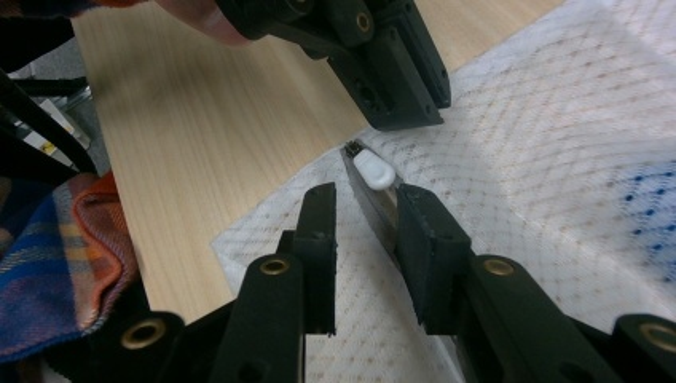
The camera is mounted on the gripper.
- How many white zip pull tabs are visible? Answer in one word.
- One
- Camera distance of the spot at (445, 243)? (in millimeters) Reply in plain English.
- Approximately 66 mm.
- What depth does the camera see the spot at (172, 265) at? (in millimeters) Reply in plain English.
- Its depth is about 157 mm.
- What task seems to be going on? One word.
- Zipping
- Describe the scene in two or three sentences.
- A white mesh-patterned bag with a grey zip and a white pull tab lies on a light wood-grain table. Black gripper jaws reach in from the bottom edge, and another black gripper, with part of a hand behind it, is at the top. Plaid fabric in orange and blue is visible at the left.
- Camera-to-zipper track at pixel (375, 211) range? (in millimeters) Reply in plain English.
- About 125 mm from the camera.
